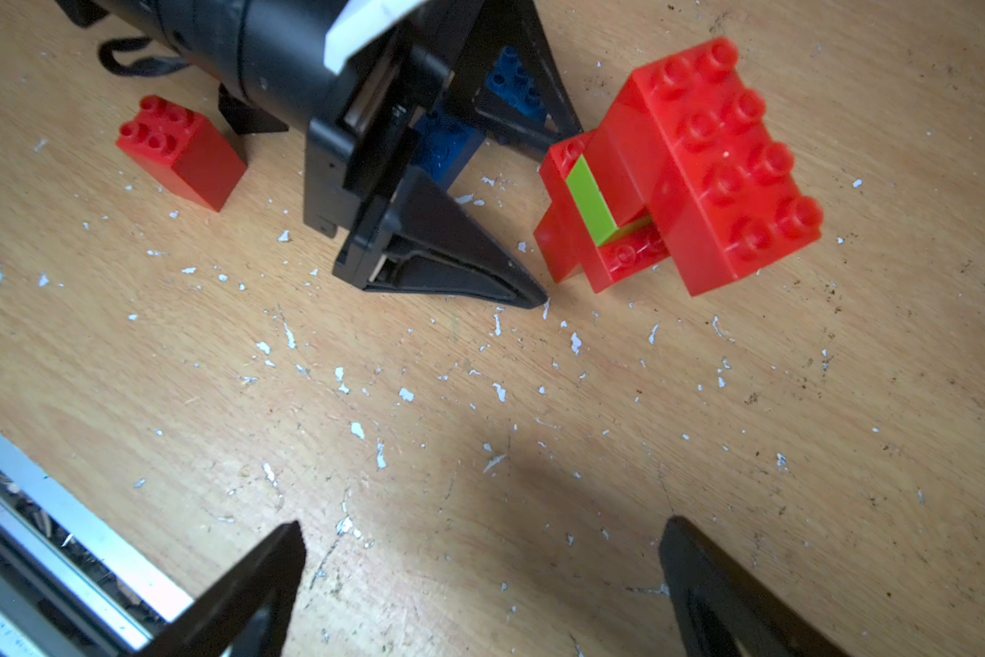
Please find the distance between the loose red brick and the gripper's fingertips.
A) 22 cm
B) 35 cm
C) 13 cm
A) 22 cm
